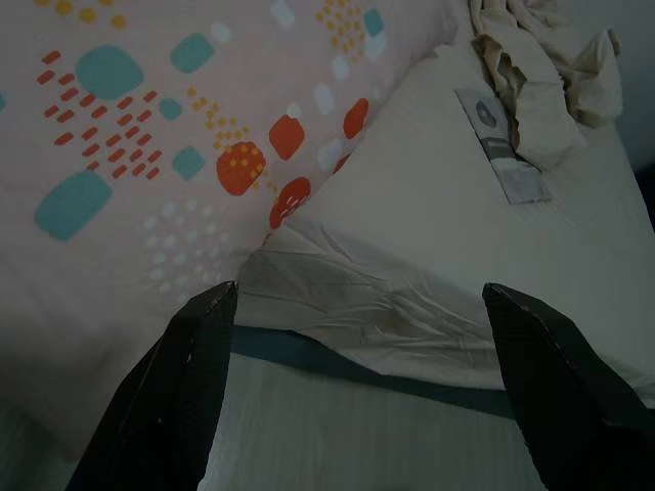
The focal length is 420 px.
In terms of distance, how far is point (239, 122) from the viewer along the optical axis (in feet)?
0.90

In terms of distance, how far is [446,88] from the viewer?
674mm

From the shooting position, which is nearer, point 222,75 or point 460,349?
point 222,75

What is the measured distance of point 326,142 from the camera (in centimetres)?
33.1

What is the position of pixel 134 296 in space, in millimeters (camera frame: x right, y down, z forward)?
(-114, 31, 242)

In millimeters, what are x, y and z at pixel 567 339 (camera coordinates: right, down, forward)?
(46, 19, 80)

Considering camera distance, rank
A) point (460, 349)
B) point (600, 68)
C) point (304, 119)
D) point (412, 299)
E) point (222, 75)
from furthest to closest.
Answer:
point (600, 68), point (460, 349), point (412, 299), point (304, 119), point (222, 75)

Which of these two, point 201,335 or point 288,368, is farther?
point 288,368

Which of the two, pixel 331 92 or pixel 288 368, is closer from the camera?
pixel 331 92

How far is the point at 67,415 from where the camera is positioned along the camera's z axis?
252 millimetres

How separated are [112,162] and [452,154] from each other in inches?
19.06

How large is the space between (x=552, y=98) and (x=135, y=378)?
833 millimetres

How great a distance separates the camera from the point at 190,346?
0.262 ft

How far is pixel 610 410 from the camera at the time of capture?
0.07m

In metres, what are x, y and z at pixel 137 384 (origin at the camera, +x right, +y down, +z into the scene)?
(-0.034, 0.025, 0.073)

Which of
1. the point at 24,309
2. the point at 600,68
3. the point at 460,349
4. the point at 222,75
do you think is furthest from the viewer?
the point at 600,68

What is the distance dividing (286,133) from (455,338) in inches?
15.28

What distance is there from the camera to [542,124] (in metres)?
0.71

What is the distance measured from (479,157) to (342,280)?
0.33 meters

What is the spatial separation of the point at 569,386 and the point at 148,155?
0.774ft

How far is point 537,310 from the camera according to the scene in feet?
0.29

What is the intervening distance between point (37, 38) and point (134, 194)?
93mm

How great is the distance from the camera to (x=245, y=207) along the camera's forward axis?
285 mm
